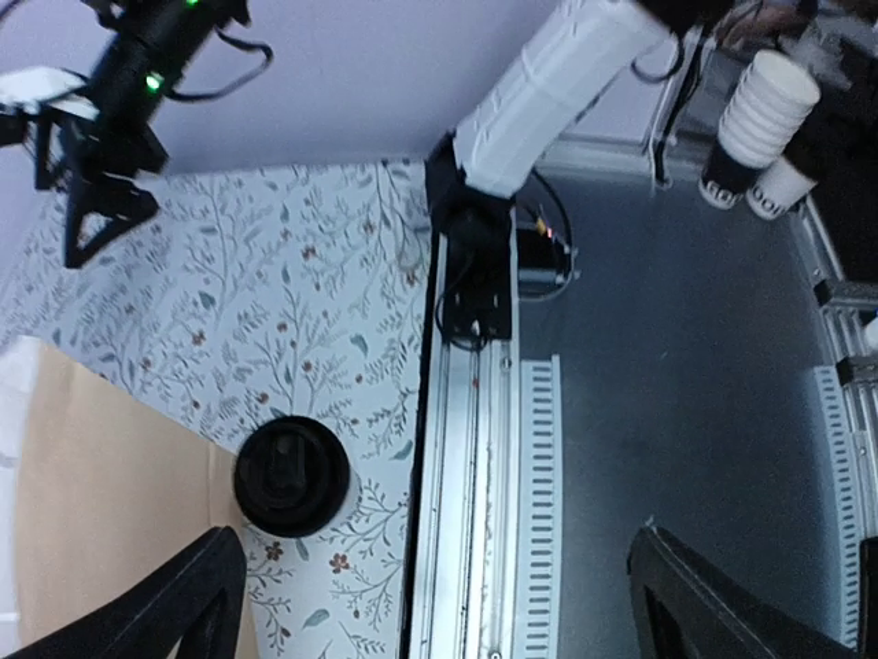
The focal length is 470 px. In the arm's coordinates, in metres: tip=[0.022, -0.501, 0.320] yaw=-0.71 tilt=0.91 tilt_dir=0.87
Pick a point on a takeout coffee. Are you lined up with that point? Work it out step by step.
Takeout coffee: pixel (291, 475)
Where the gripper would land, going straight down: (444, 546)
Offset right in the picture: about -0.101 m
Offset up in the picture: about 0.046 m
Picture right, in the arm's axes = (cos(yaw), sin(yaw)) = (cos(-0.71), sin(-0.71)) = (0.758, -0.652)
Picture up, in the arm's axes = (-sin(yaw), cos(yaw)) = (0.652, 0.758)
Move = offset right * picture right + offset up * picture up = -0.101 * (0.758, -0.652) + 0.046 * (0.652, 0.758) = (-0.047, 0.101) m
Goal = tip + move = (0.022, -0.501) + (-0.047, 0.101) = (-0.025, -0.400) m
Length of the move = sqrt((-0.047)^2 + 0.101^2) = 0.111 m
Lined up (within 0.02 m)? 0.111 >= 0.02, so no
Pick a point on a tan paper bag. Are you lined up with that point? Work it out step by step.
Tan paper bag: pixel (96, 510)
Where the gripper would land, going straight down: (444, 546)
Offset right in the picture: about -0.194 m
Offset up in the picture: about 0.002 m
Picture right, in the arm's axes = (cos(yaw), sin(yaw)) = (cos(-0.71), sin(-0.71)) = (0.758, -0.652)
Picture up, in the arm's axes = (-sin(yaw), cos(yaw)) = (0.652, 0.758)
Move = offset right * picture right + offset up * picture up = -0.194 * (0.758, -0.652) + 0.002 * (0.652, 0.758) = (-0.146, 0.128) m
Goal = tip + move = (0.022, -0.501) + (-0.146, 0.128) = (-0.124, -0.373) m
Length of the move = sqrt((-0.146)^2 + 0.128^2) = 0.194 m
Lined up (within 0.02 m)? 0.194 >= 0.02, so no
